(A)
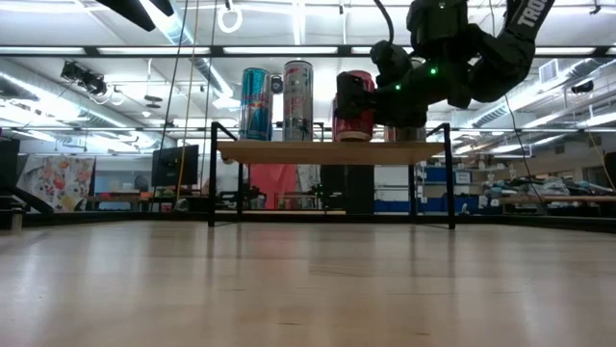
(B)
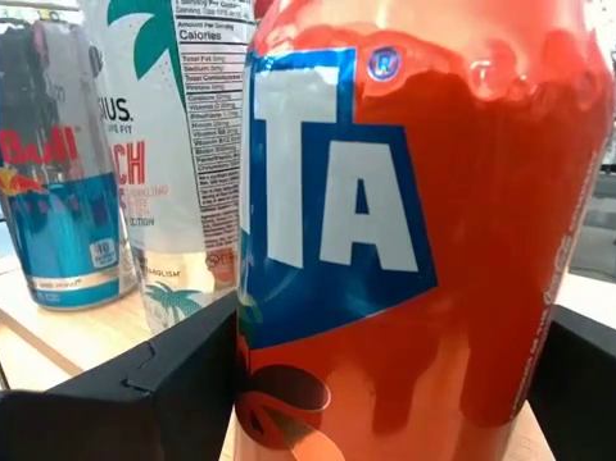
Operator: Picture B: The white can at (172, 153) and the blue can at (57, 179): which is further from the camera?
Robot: blue can
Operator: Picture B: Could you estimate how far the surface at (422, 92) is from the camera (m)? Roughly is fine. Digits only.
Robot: 0.05
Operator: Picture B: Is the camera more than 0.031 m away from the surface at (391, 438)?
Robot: Yes
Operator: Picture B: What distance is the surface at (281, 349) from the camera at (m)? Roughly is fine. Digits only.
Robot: 0.07
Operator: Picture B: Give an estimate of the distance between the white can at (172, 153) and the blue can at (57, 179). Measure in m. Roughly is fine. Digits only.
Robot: 0.08
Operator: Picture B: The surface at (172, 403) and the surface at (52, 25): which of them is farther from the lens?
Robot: surface at (52, 25)
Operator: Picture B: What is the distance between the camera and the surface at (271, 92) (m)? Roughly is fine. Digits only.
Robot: 0.06
